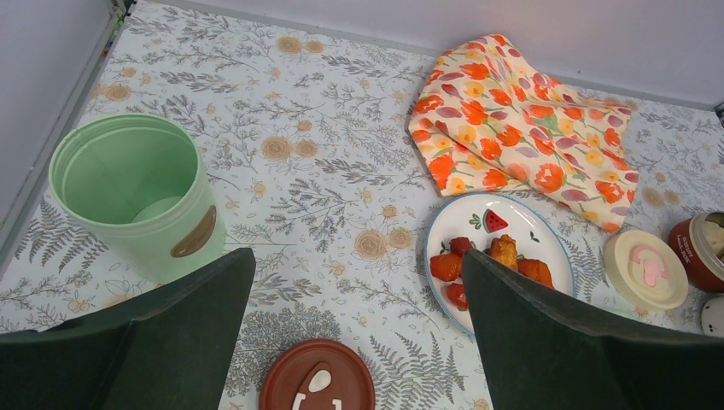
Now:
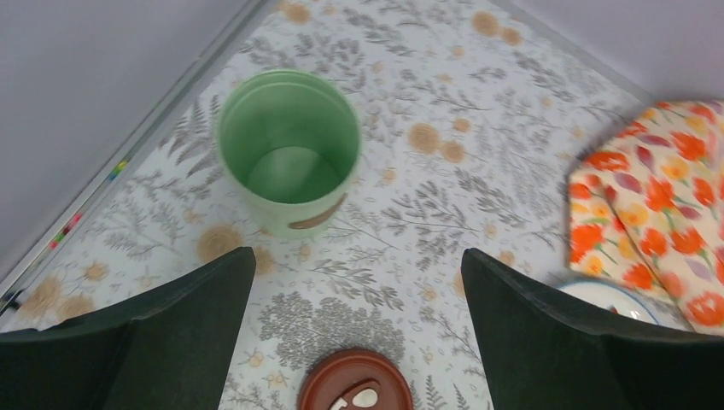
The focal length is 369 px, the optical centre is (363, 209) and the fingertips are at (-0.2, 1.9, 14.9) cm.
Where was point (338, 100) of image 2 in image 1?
[167, 128]
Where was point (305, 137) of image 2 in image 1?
[166, 184]
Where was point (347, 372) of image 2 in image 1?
[294, 366]
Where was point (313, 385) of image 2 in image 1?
[267, 395]
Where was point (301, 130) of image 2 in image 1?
[156, 175]
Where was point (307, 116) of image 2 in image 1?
[153, 158]
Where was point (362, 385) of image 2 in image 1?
[312, 371]
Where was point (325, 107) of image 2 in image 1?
[161, 140]
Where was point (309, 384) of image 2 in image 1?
[263, 398]
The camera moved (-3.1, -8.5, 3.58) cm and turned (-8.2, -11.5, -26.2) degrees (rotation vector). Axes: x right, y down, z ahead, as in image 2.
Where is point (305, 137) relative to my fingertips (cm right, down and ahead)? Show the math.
Same point in image 1: (166, 184)
Lens distortion: small
Without the rotation = (166, 184) rotated by (8.2, 11.5, 26.2) degrees = (286, 70)
Shift in y = 70 - 137 = -67 px
Pixels from centre = 70 - 209 = -139 px
Depth = (focal length * move down - pixels from centre * move ahead) / shift = (369 * (-8.5) - (-139) * 3.58) / (-67) = (-3136.5 - (-497.62)) / (-67) = -2638.88 / (-67) = 39.4 cm
Right of the camera = (x - centre x) * depth / focal length = (305 - 363) * 39.4 / 369 = -6.2 cm
Down from the camera = (y - centre y) * depth / focal length = (137 - 209) * 39.4 / 369 = -7.7 cm
From the fingertips = (right, down, depth) - fingertips = (-6.2, -7.7, 39.4) - (-0.2, 1.9, 14.9) = (-6.0, -9.6, 24.5) cm
If I closed now, would that point be between the fingertips? no
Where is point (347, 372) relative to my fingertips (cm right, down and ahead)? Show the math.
Same point in image 1: (294, 366)
Lens distortion: small
Without the rotation = (294, 366) rotated by (8.2, 11.5, 26.2) degrees = (322, 278)
Shift in y = 278 - 372 = -94 px
Pixels from centre = 278 - 209 = 69 px
Depth = (focal length * move down - pixels from centre * move ahead) / shift = (369 * (-8.5) - 69 * 3.58) / (-94) = (-3136.5 - 247.02) / (-94) = -3383.52 / (-94) = 36.0 cm
Right of the camera ~ -1.6 cm
Down from the camera ~ 16.2 cm
From the fingertips = (right, down, depth) - fingertips = (-1.6, 16.2, 36.0) - (-0.2, 1.9, 14.9) = (-1.4, 14.3, 21.1) cm
If I closed now, would that point be between the fingertips? no
